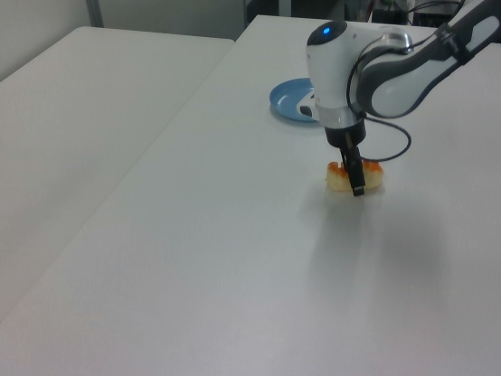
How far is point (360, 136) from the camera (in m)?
1.03
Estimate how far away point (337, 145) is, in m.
1.04
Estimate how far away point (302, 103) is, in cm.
104.7
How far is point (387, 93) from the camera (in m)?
0.84
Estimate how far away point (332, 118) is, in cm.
99.2
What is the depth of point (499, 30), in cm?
79.2
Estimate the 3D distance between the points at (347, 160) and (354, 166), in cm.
2.8
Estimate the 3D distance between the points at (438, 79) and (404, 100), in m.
0.06
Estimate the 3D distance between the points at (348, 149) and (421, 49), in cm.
26.5
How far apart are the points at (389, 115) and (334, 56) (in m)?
0.13
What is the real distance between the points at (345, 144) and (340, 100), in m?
0.10
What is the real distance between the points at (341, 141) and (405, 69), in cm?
23.0
